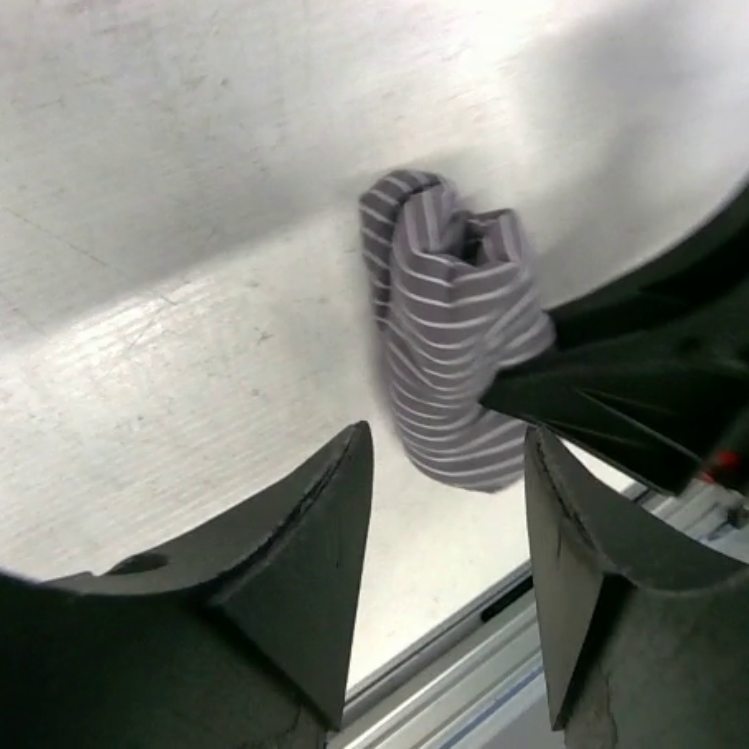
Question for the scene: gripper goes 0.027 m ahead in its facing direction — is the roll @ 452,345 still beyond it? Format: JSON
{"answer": true}
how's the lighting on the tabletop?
bright, uneven, with glare and shadows
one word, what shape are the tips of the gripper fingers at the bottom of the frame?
pointed
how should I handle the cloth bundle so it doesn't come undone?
Grip it gently but firmly around the middle so the folds stay together.
